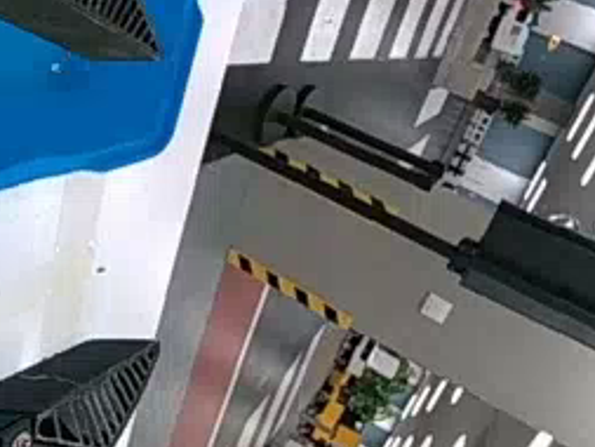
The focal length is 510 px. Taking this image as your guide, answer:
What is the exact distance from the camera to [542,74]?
36.238 feet

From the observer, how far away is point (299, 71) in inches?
105.31

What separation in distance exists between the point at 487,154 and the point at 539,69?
88.91 inches

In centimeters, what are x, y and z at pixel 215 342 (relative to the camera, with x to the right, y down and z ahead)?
(-55.0, 80.9, 358.4)

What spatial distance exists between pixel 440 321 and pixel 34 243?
230.7cm

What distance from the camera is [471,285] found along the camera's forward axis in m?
1.74

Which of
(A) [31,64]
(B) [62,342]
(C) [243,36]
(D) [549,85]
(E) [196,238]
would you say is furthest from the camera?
(D) [549,85]

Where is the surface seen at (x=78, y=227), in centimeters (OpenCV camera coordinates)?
(-20.5, 0.3, 50.2)

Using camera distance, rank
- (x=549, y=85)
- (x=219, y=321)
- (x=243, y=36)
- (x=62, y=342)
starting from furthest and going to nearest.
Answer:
1. (x=549, y=85)
2. (x=219, y=321)
3. (x=243, y=36)
4. (x=62, y=342)

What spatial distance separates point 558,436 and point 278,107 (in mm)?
2130

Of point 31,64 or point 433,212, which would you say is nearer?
point 31,64

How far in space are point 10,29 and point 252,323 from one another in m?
3.93

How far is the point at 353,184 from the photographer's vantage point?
263.2 cm

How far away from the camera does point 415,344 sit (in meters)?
2.60

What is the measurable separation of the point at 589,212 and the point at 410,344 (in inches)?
196.47

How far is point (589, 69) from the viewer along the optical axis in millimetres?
10642

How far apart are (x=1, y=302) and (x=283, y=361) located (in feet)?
18.70

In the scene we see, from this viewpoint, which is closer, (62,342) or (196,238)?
(62,342)

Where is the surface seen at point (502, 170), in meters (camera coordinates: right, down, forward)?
(4.956, -1.280, 11.853)

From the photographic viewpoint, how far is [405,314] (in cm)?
258.2

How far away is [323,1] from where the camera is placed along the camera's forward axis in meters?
2.49

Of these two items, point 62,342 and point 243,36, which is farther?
point 243,36

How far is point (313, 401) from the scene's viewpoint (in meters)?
9.91
